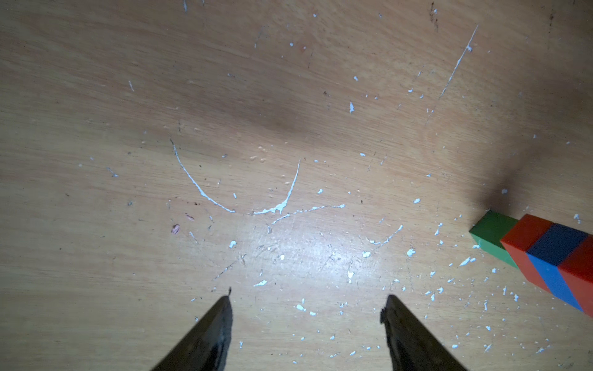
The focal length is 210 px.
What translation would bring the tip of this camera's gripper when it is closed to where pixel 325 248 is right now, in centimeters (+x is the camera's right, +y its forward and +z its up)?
(2.1, 10.5, -0.4)

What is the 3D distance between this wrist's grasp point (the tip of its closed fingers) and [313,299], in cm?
13.0

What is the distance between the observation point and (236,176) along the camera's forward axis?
17.1cm

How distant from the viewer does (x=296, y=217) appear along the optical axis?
188mm

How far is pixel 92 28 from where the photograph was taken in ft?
0.438

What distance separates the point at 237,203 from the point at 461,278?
26.2 centimetres

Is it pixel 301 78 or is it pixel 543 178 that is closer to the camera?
pixel 301 78

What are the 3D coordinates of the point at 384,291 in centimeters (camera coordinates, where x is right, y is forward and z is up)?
(8.8, 22.5, -10.5)

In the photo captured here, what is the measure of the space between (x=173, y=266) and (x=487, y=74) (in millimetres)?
321

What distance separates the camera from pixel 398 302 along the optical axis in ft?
0.301

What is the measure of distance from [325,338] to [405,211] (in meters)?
0.154

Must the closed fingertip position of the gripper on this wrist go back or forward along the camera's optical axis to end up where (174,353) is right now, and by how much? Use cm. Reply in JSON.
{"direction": "back", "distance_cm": 3.1}

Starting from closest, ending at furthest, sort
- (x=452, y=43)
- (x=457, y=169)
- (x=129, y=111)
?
1. (x=129, y=111)
2. (x=452, y=43)
3. (x=457, y=169)

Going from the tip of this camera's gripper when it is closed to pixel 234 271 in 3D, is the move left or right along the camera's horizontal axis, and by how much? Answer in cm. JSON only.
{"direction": "left", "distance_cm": 6.3}

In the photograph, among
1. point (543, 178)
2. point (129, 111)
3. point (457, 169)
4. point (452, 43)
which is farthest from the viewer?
point (543, 178)

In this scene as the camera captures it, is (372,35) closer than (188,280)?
Yes

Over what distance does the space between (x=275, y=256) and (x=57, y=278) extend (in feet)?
0.566

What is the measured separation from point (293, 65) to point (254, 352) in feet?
0.845

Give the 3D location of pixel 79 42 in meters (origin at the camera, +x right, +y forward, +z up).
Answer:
(-0.145, 0.134, 0.088)

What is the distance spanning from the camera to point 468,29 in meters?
0.175

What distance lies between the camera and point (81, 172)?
151 mm

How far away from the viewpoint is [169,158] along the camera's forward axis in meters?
0.159

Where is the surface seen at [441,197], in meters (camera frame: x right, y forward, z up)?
(0.139, 0.210, -0.009)

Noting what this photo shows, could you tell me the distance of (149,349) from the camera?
19.4 cm

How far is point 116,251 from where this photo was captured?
0.552ft

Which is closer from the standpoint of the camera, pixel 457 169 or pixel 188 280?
pixel 188 280

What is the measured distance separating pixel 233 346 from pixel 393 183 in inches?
8.59
